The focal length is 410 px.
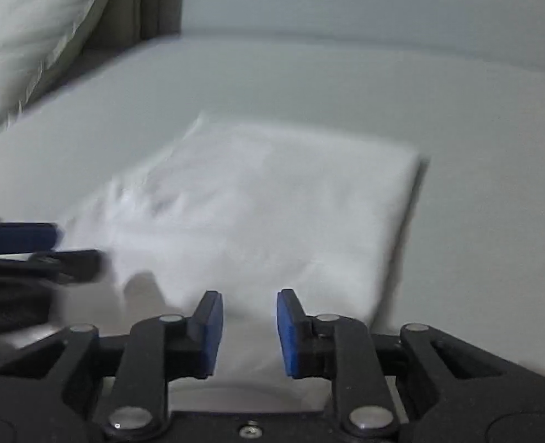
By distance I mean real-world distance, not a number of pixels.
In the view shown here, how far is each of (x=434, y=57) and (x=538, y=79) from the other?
0.461 feet

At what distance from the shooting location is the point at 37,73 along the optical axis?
1.954 feet

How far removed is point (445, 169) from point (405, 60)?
23.9 cm

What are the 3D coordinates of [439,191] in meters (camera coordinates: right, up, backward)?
(0.122, 0.021, -0.281)

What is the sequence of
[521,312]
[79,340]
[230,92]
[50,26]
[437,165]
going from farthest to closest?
1. [50,26]
2. [230,92]
3. [437,165]
4. [521,312]
5. [79,340]

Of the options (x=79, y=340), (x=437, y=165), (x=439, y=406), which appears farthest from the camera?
(x=437, y=165)

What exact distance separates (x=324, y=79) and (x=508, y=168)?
24.3 centimetres

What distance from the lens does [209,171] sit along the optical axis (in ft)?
1.079

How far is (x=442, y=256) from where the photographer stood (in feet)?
0.757

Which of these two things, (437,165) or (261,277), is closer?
(261,277)

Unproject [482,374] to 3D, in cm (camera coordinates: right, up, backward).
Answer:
(4.3, -3.1, -7.2)

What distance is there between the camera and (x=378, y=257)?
0.777 ft

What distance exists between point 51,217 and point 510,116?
444mm

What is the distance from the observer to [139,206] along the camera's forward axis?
0.984ft

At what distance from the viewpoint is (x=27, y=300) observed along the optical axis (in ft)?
0.461

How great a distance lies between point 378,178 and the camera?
30.1 cm

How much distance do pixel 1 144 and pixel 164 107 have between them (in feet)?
0.825

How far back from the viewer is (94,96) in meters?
0.536

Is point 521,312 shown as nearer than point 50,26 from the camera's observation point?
Yes

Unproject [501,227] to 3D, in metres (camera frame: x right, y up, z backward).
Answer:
(0.152, -0.005, -0.243)

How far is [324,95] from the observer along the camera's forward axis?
16.69 inches

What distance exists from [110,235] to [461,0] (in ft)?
1.699

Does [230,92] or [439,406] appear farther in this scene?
[230,92]
